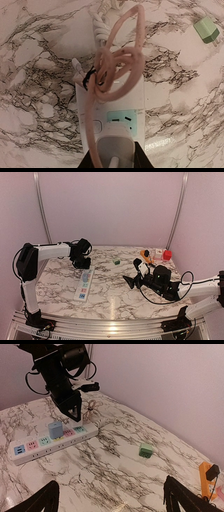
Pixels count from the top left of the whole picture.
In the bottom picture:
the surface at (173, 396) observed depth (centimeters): 49.8
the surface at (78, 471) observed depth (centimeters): 30.3
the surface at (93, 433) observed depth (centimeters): 41.3
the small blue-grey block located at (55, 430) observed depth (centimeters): 32.7
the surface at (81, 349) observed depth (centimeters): 22.8
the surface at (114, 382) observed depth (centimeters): 71.3
